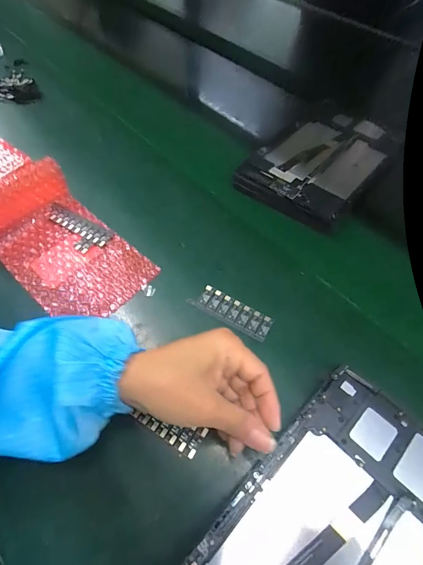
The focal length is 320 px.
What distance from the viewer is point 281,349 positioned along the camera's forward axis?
336 millimetres

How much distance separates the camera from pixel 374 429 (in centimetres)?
25.9

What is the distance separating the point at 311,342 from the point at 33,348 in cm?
25.2

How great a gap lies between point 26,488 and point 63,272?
0.211 m

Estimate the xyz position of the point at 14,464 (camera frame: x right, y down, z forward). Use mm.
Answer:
(-166, 153, 267)

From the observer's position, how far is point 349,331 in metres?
0.331

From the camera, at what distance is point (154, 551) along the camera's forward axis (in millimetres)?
244

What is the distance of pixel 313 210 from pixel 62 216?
1.049 ft

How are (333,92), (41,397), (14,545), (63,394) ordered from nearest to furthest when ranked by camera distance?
(63,394), (41,397), (14,545), (333,92)

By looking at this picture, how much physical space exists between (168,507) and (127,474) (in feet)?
0.142

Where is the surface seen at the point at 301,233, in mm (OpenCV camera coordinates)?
(120, -65, 422)

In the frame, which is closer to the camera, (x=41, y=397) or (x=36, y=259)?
(x=41, y=397)

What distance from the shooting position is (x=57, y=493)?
0.872ft

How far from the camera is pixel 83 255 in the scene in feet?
1.240

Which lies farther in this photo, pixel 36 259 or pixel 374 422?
pixel 36 259

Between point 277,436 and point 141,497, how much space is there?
0.124 m

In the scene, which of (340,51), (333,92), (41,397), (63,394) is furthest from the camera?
(333,92)

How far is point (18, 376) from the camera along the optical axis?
221 mm

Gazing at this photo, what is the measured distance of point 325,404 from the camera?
0.882 feet

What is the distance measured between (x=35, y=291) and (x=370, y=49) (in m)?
1.024

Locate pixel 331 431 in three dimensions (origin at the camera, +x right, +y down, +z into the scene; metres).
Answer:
(0.098, 0.121, 0.258)

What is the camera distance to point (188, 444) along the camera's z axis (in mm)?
277

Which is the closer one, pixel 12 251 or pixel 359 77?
pixel 12 251
